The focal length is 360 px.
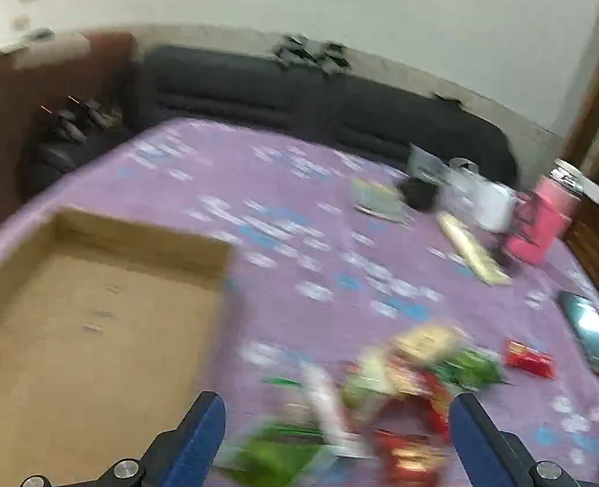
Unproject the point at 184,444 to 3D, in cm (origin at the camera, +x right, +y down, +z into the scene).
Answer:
(-3.2, 5.2, 8.0)

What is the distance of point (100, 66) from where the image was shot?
4.246 feet

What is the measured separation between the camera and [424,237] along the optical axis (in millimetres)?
487

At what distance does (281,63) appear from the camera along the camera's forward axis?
4.653 ft

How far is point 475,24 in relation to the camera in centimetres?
132.8

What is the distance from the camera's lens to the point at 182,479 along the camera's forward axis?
7.2 centimetres

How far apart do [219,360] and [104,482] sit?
0.625 feet

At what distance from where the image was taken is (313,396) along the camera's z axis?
8.48 inches

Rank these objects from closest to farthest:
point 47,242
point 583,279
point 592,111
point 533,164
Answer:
point 47,242, point 583,279, point 592,111, point 533,164

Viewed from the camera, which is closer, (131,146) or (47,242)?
(47,242)

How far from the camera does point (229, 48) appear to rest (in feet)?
5.060

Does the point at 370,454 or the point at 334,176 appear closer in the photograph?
the point at 370,454

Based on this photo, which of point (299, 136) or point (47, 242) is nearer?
point (47, 242)

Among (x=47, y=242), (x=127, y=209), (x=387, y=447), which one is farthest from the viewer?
(x=127, y=209)

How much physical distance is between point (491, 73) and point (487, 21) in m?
0.284

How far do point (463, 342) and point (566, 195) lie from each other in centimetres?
33.9

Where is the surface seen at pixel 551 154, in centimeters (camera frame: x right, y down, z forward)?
(134.4, -55.2, 155.9)

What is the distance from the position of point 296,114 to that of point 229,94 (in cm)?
30.4

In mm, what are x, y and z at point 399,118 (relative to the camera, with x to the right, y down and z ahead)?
(410, -548, 1423)

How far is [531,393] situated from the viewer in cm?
27.1

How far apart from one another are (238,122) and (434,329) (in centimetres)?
133.3

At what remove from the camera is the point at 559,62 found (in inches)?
51.51

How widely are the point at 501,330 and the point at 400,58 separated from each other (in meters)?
1.524
